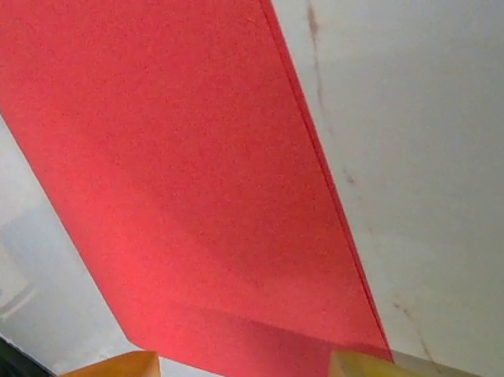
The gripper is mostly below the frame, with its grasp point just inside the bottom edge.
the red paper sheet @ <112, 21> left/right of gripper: left
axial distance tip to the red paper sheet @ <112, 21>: 2 centimeters
